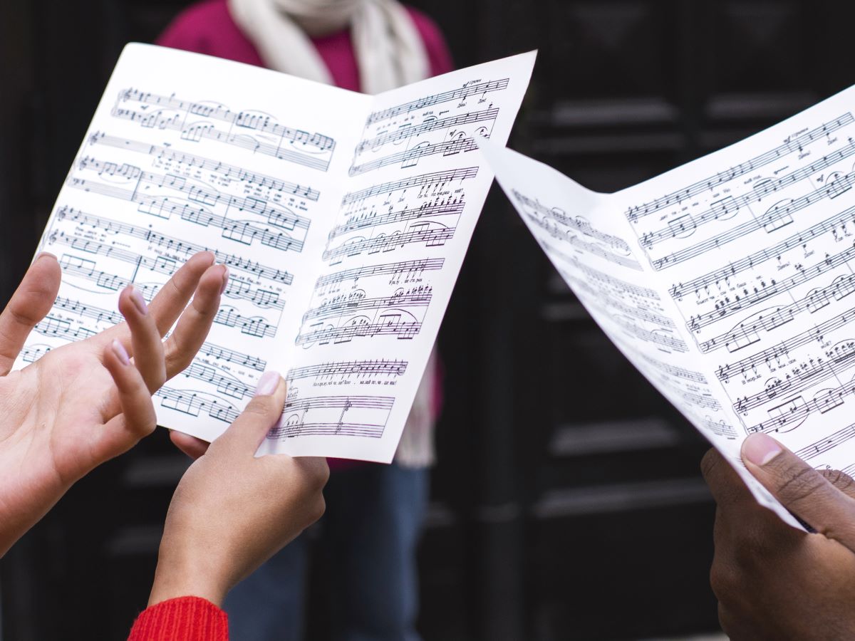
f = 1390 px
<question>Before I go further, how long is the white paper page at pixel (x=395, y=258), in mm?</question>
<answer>271 mm.</answer>
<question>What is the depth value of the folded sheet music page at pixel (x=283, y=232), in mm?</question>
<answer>976 mm.</answer>
